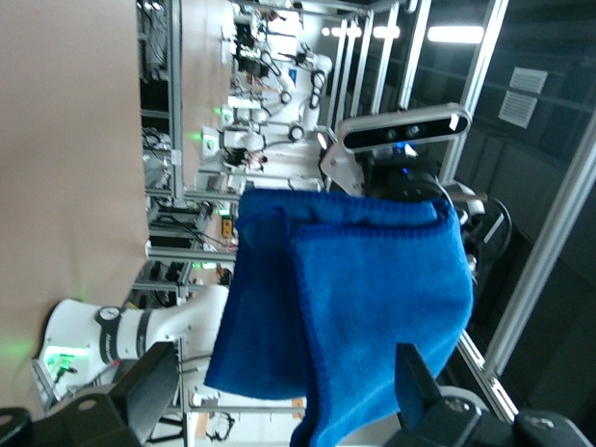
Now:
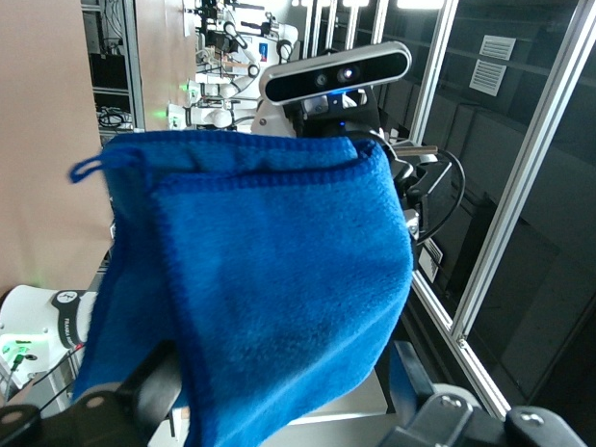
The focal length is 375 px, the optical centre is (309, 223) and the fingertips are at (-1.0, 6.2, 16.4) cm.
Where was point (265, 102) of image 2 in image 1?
[337, 147]
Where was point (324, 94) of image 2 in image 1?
[391, 144]
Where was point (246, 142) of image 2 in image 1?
[355, 202]
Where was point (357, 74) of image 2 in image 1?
[423, 131]
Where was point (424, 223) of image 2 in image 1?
[478, 266]
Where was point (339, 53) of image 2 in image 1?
[407, 109]
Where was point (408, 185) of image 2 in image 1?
[464, 231]
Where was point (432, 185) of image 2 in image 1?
[487, 234]
